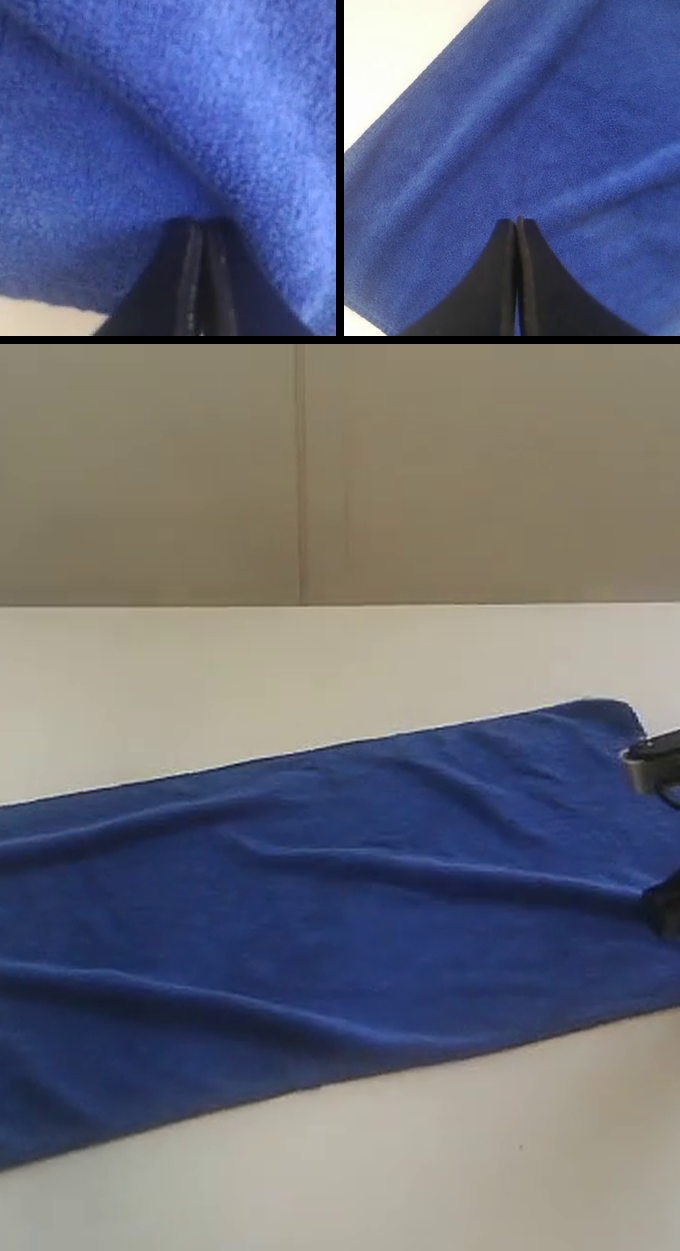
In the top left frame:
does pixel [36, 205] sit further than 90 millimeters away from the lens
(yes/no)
yes
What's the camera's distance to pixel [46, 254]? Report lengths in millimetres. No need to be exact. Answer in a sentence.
From where the picture was taken, pixel [46, 254] is about 115 millimeters away.
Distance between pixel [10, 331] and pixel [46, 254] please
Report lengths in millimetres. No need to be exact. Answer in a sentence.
Pixel [10, 331] and pixel [46, 254] sit about 22 millimeters from each other.
